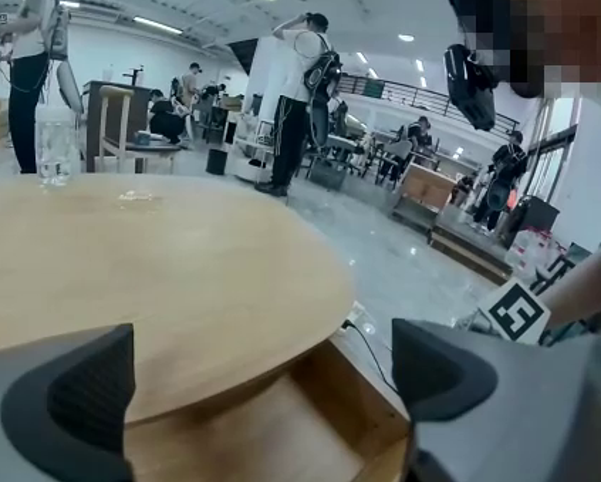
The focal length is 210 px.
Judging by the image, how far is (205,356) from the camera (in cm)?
15.0

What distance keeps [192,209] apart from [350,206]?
8.311ft

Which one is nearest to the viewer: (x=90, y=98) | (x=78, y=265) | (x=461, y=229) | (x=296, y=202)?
(x=78, y=265)

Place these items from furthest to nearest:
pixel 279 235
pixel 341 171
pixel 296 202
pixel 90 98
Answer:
pixel 341 171
pixel 296 202
pixel 90 98
pixel 279 235

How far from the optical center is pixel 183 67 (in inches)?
137.91

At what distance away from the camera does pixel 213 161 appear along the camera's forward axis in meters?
2.15

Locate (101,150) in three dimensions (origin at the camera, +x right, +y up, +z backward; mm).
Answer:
(-1106, 500, -828)

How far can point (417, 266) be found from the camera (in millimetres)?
1688

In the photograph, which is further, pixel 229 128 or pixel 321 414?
pixel 229 128

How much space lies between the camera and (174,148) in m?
0.95

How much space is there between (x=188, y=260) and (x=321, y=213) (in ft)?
6.26

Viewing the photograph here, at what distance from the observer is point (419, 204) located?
108.12 inches

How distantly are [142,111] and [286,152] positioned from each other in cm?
127.6

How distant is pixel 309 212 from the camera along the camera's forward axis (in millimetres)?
1999

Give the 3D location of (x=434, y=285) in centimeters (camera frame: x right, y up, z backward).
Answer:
(99.1, -33.5, -149.6)

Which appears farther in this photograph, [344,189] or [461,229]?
[344,189]

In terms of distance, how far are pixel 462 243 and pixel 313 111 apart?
2.33 m

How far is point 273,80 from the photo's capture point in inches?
134.03

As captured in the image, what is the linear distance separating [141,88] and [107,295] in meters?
1.80

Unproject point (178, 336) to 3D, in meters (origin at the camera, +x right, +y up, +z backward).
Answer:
(-0.098, -0.082, -0.154)

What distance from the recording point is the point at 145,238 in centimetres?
23.9

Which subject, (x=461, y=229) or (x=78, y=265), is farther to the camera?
(x=461, y=229)

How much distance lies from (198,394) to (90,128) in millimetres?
1836
